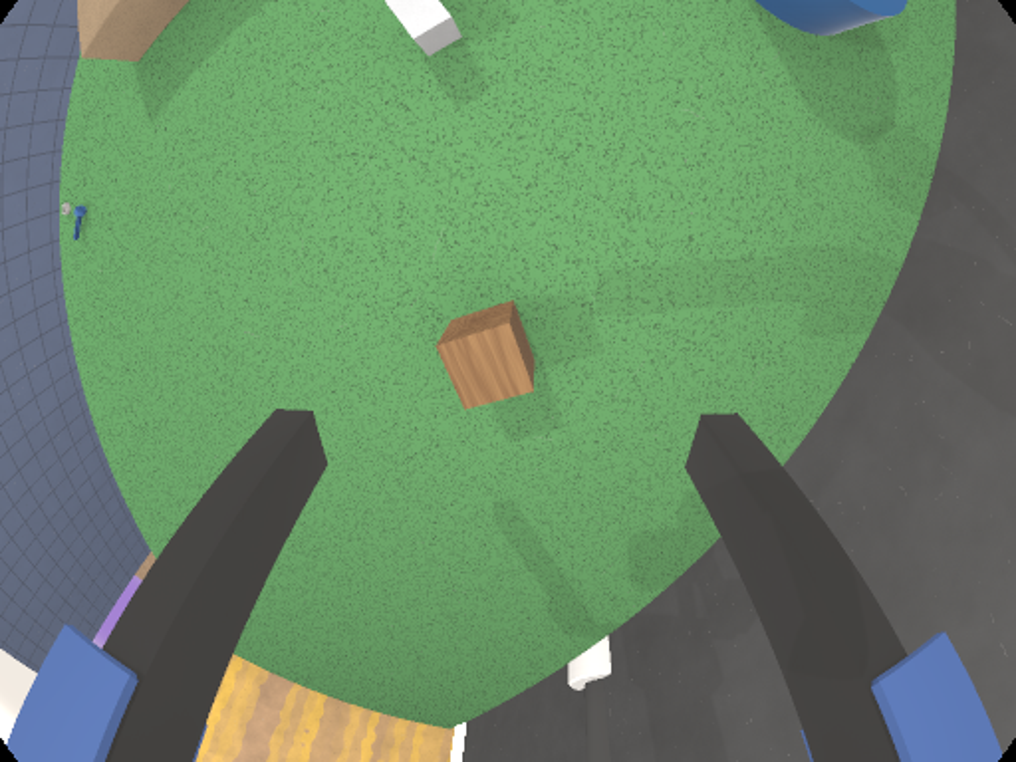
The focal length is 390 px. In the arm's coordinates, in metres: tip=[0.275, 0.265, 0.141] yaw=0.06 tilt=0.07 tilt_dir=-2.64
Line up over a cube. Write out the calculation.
Cube: at (487, 356)
Where the gripper would land: (516, 353)
Gap right in the picture ≈ -0.012 m
Gap up in the picture ≈ -0.002 m
Picture right, in the arm's axes = (cos(yaw), sin(yaw)) = (cos(0.06), sin(0.06)) = (0.998, 0.060)
Picture up, in the arm's axes = (-sin(yaw), cos(yaw)) = (-0.060, 0.998)
Move = gap right · picture right + gap up · picture up = -0.012 · (0.998, 0.060) + (-0.002) · (-0.060, 0.998) = (-0.012, -0.003) m
Target = tip + move = (0.275, 0.265) + (-0.012, -0.003) = (0.263, 0.262) m
Length of the move = √((-0.012)² + (-0.003)²) = 0.012 m
Lined up before moving (within 0.02 m)? 0.012 < 0.02, so yes
